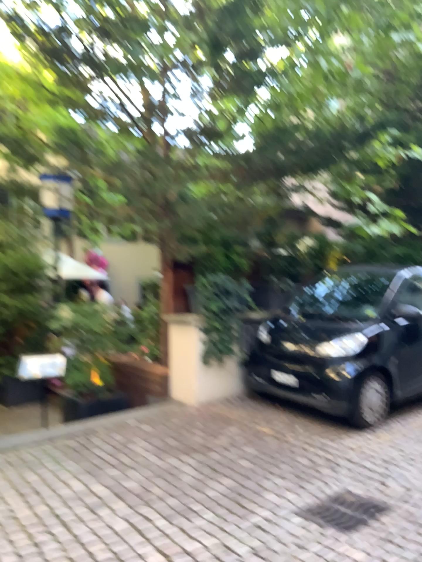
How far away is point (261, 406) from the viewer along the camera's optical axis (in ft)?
15.6

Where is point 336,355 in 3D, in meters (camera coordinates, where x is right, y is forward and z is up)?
(1.16, 4.36, -0.75)

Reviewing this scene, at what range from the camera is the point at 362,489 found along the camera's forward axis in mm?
3207

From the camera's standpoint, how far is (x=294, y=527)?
2688 mm

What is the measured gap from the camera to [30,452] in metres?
3.76

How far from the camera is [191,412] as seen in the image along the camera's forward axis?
447 cm

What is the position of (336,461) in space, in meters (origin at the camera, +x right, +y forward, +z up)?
(0.97, 3.63, -1.43)

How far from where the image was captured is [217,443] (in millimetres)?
3930

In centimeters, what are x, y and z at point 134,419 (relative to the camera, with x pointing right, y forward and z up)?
(-68, 425, -130)

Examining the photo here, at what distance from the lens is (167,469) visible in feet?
11.4

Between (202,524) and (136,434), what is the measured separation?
4.69 feet

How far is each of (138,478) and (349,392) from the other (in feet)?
6.55

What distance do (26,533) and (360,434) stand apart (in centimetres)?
277

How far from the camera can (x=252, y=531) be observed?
2.64 m

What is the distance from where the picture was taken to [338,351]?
437cm
